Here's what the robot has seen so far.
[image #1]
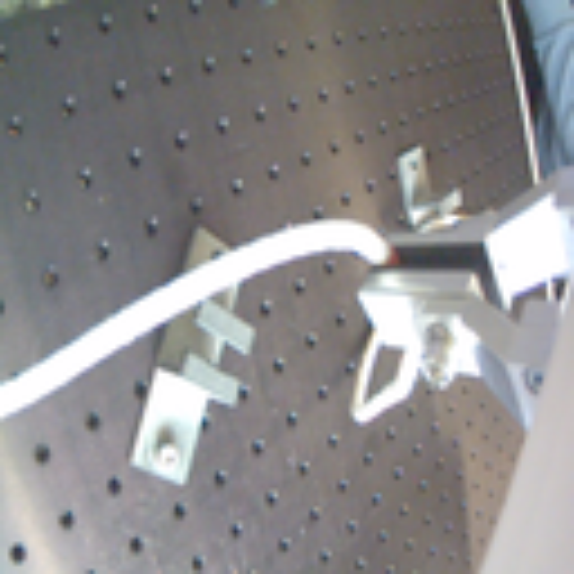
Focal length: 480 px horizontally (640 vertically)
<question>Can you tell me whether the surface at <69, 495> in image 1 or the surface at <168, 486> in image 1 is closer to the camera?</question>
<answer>the surface at <69, 495> in image 1</answer>
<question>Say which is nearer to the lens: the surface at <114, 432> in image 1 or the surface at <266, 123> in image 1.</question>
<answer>the surface at <114, 432> in image 1</answer>
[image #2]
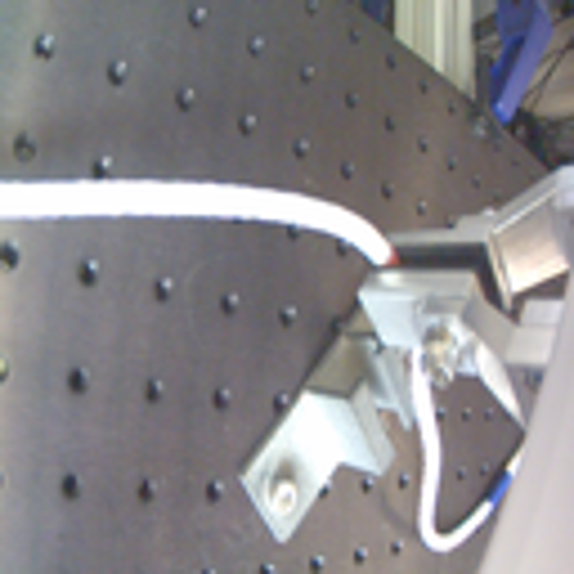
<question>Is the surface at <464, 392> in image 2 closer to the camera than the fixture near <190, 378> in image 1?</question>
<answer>no</answer>
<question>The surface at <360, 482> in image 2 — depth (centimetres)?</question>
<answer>approximately 20.1 centimetres</answer>
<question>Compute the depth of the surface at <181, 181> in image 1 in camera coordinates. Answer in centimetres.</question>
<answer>approximately 22.3 centimetres</answer>
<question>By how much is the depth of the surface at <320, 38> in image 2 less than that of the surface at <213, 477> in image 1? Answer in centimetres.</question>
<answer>3.4 centimetres</answer>
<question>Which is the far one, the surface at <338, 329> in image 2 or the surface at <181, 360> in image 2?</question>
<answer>the surface at <338, 329> in image 2</answer>
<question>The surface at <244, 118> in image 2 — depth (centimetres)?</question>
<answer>approximately 17.1 centimetres</answer>
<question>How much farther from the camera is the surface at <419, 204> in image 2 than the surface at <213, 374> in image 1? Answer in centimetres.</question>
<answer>3.3 centimetres</answer>
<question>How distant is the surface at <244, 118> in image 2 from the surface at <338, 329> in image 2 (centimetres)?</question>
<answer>approximately 7.3 centimetres</answer>
